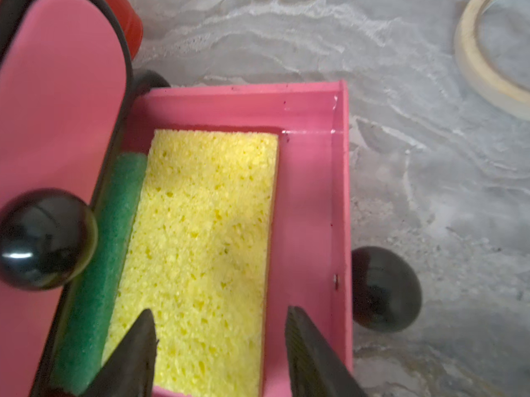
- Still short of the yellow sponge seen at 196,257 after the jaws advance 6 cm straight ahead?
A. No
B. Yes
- A.
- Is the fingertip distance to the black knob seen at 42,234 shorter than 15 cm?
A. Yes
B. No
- A.
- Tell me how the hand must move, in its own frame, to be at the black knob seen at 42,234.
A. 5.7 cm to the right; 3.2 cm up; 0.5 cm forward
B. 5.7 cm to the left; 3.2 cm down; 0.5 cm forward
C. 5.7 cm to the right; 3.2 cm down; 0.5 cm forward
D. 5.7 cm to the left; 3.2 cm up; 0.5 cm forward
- D.
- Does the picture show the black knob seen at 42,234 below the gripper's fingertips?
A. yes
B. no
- B.
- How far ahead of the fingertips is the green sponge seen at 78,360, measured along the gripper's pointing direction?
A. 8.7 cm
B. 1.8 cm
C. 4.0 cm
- B.
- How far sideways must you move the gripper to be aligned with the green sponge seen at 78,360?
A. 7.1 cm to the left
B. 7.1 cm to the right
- A.
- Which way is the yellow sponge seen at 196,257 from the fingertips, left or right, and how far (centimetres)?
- 1.5 cm to the left
